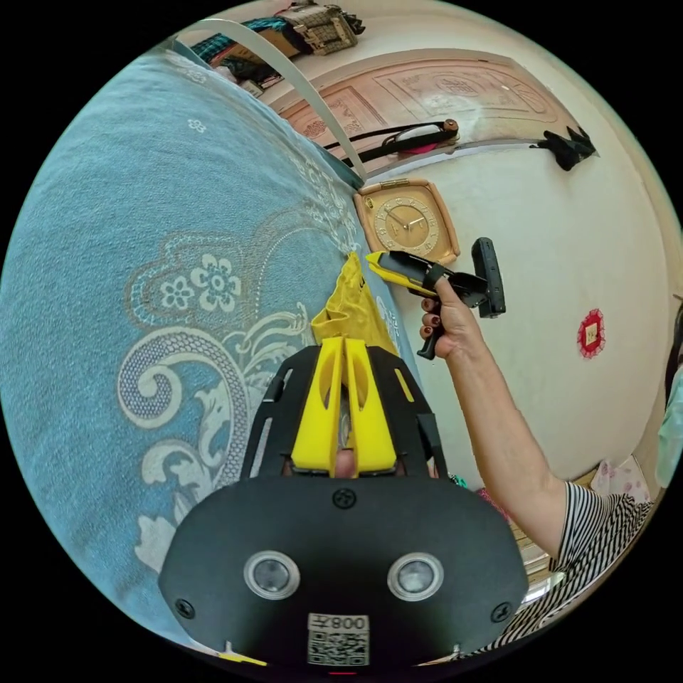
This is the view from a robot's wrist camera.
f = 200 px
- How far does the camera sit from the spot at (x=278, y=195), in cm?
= 22.1
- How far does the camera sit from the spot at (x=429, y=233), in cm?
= 76.2
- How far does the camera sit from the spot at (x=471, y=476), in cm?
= 113.4
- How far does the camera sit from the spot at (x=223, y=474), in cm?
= 9.6
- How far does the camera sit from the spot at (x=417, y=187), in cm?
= 68.2
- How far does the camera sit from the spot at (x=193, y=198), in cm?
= 10.4
